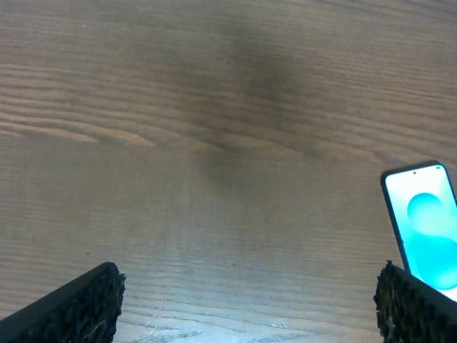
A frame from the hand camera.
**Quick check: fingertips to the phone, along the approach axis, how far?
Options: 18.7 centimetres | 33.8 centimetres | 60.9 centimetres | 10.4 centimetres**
18.7 centimetres

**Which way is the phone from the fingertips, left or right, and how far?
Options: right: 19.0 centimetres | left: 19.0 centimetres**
right: 19.0 centimetres

